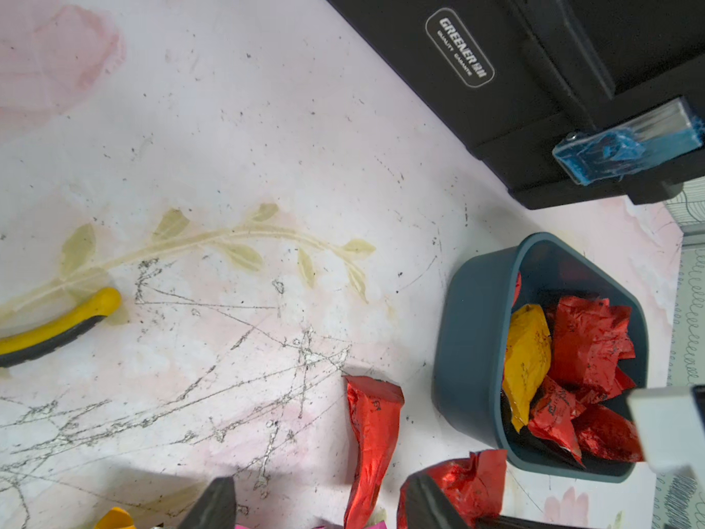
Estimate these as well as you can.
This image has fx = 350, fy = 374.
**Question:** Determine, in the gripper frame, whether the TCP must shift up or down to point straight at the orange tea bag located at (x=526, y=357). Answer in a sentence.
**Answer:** To aim directly at the orange tea bag located at (x=526, y=357), the end effector must shift, in its own frame, down.

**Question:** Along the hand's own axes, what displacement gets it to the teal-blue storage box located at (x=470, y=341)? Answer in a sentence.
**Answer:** Using the gripper's own axes, the move from the fingertips to the teal-blue storage box located at (x=470, y=341) is 4.3 inches to the right, 2.0 inches down and 6.0 inches forward.

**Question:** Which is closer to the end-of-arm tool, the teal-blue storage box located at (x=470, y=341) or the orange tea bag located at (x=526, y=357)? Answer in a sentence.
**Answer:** When the teal-blue storage box and the orange tea bag are compared by distance to the fingertips, the closer is the teal-blue storage box.

